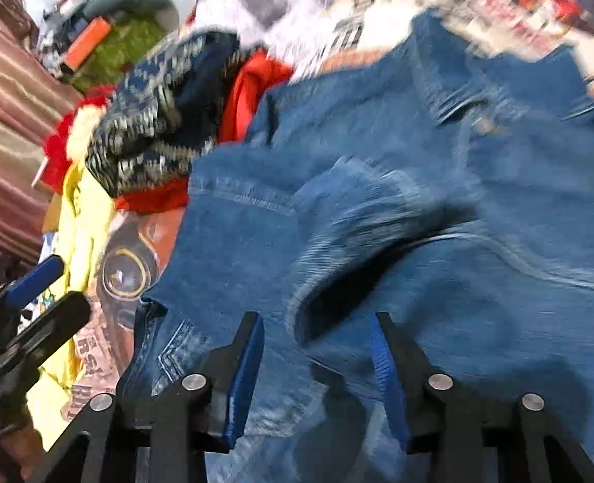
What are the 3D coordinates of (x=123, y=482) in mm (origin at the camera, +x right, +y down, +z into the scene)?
(-42, 56, 50)

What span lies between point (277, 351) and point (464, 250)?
119mm

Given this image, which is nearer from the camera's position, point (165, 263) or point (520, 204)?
point (520, 204)

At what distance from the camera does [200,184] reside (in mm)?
263

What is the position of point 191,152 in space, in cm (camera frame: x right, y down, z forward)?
(-11.1, -9.2, 30.9)

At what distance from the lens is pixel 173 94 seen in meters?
0.26

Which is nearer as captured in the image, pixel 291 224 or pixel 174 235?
pixel 291 224

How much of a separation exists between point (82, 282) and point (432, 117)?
47.9 centimetres

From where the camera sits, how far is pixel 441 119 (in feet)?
0.69

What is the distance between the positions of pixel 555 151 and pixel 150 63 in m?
0.48

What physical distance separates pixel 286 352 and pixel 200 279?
8.6cm

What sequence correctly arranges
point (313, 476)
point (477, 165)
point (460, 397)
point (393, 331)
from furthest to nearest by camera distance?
point (477, 165), point (313, 476), point (393, 331), point (460, 397)

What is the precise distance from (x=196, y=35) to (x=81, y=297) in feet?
1.24

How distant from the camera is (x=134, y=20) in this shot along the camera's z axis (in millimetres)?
1187

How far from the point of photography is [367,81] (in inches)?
9.38

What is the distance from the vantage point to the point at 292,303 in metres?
0.12

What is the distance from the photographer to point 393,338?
93mm

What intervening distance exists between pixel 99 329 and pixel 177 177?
217 mm

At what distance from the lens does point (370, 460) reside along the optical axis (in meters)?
0.12

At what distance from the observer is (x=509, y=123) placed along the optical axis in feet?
0.62

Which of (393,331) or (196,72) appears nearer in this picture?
(393,331)

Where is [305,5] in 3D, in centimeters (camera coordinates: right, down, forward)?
(1.0, -41.8, 44.8)

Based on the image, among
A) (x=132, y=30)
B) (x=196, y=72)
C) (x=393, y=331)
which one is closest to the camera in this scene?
(x=393, y=331)
